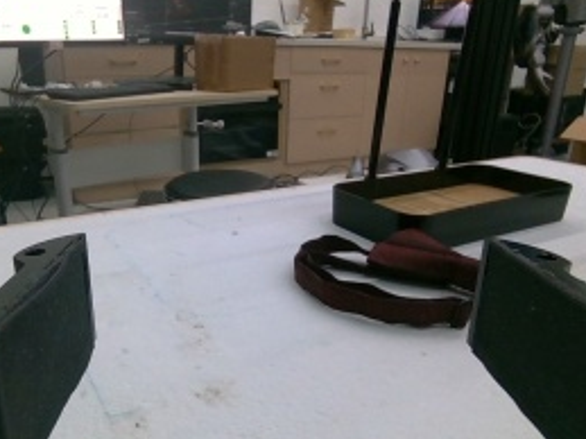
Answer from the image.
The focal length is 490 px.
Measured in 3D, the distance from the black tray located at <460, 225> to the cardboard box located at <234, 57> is 140 centimeters.
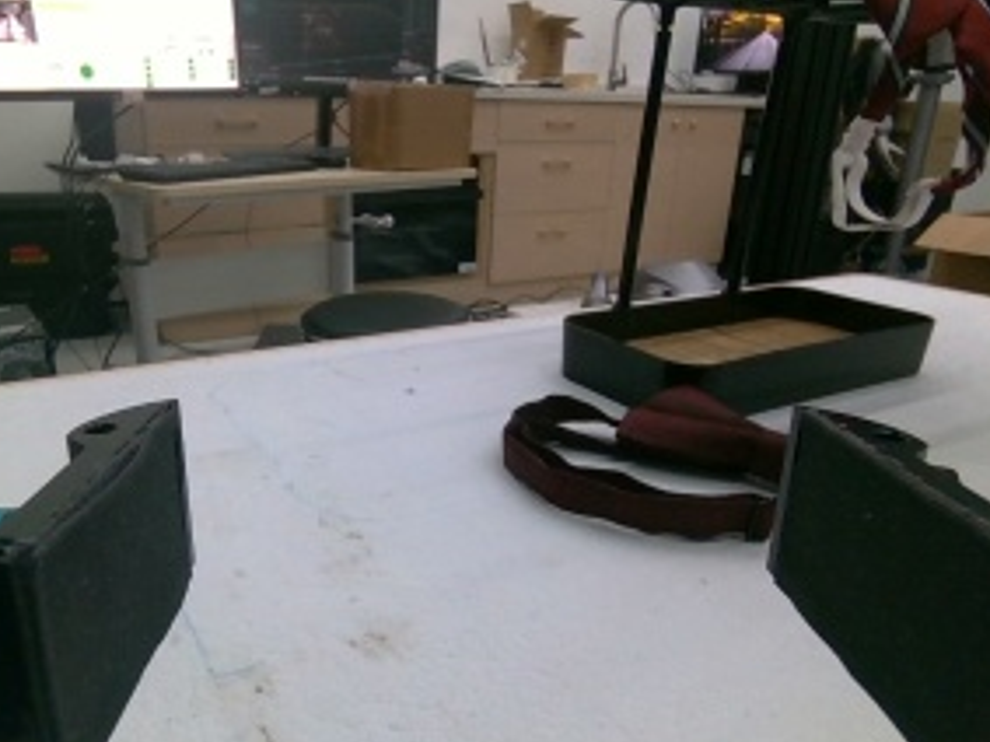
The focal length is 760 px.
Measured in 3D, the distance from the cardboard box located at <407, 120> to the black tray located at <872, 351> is 137 centimeters.
